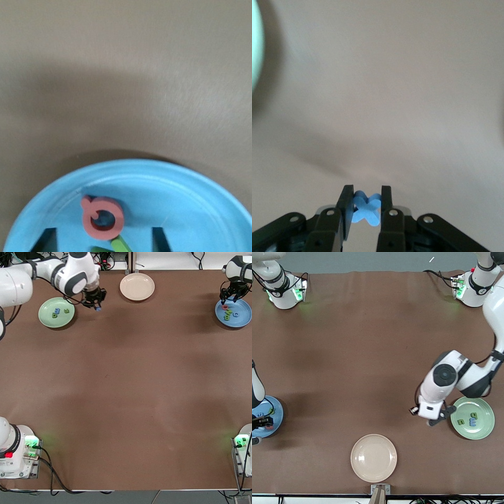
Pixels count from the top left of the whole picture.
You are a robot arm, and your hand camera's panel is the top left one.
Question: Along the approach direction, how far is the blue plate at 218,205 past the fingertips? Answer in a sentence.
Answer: Along the gripper's pointing direction, the blue plate at 218,205 lies ahead of the fingertips by 13 mm.

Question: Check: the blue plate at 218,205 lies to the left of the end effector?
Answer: No

